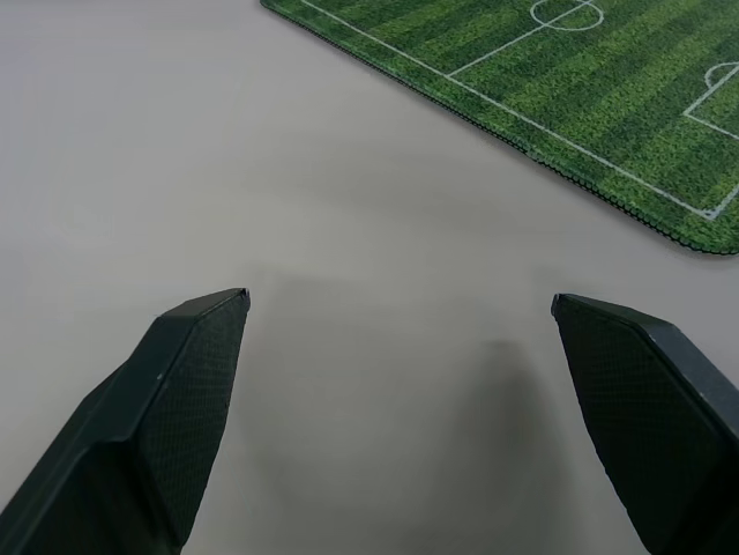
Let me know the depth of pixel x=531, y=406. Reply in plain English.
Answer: Seen from the camera, pixel x=531, y=406 lies at a depth of 10.3 cm.
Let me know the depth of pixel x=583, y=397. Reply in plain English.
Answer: Seen from the camera, pixel x=583, y=397 lies at a depth of 8.7 cm.
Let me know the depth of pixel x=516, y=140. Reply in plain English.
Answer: Seen from the camera, pixel x=516, y=140 lies at a depth of 15.1 cm.
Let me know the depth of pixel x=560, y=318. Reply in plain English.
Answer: Seen from the camera, pixel x=560, y=318 lies at a depth of 9.7 cm.
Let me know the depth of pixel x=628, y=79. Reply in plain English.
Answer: Seen from the camera, pixel x=628, y=79 lies at a depth of 17.4 cm.
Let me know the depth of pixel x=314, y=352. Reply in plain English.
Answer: Seen from the camera, pixel x=314, y=352 lies at a depth of 11.4 cm.
